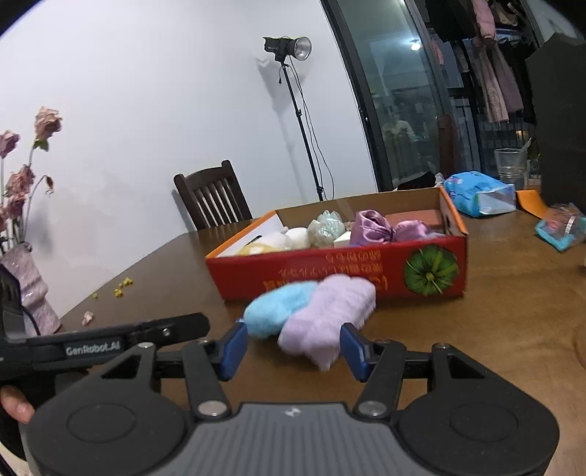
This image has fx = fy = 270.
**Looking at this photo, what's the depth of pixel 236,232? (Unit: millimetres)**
765 mm.

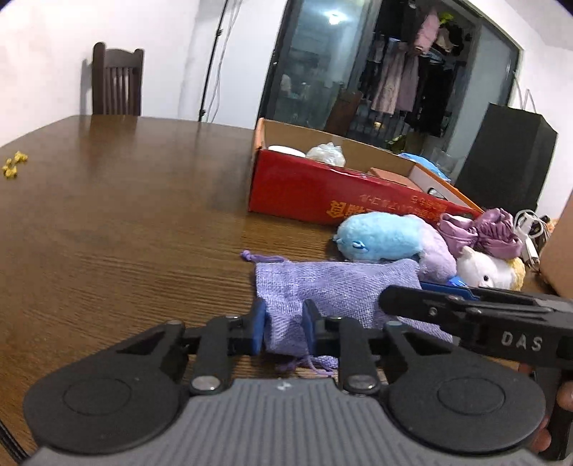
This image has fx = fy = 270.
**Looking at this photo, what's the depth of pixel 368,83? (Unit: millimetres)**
2872 mm.

